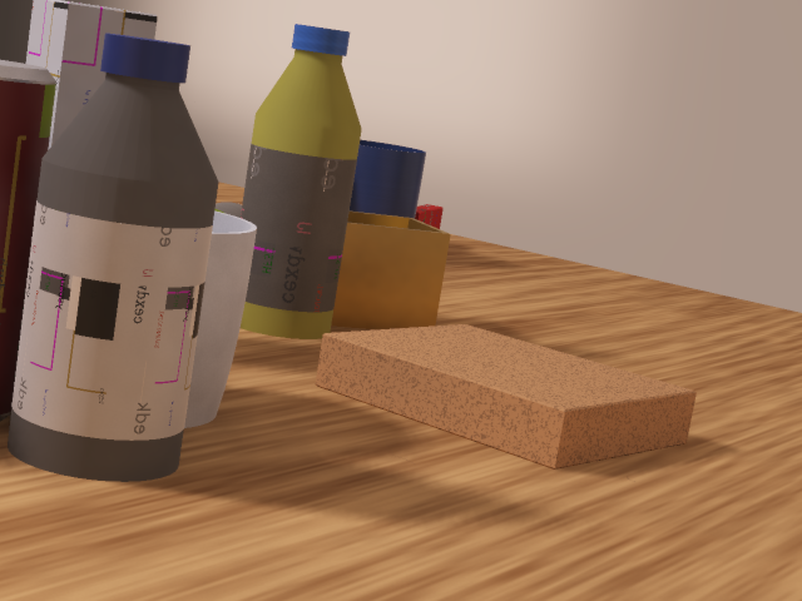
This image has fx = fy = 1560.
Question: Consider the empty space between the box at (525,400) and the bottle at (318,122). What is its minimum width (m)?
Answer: approx. 0.08 m

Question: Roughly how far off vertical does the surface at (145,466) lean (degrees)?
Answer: approx. 0 degrees

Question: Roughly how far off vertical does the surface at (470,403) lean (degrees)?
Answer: approx. 0 degrees

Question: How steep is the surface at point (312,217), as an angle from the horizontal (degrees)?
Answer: approx. 90 degrees

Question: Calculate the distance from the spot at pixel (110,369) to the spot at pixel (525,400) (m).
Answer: approx. 0.20 m

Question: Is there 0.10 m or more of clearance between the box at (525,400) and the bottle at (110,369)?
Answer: yes

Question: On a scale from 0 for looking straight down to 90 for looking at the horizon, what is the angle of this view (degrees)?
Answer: approx. 81 degrees

